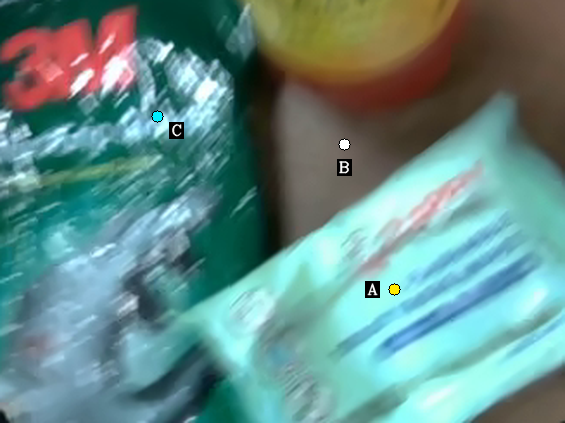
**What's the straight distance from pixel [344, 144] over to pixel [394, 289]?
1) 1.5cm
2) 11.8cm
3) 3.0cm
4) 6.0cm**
4

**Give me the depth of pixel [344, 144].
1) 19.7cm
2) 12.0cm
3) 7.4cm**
1

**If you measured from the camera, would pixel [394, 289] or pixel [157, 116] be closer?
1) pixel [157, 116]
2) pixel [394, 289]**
2

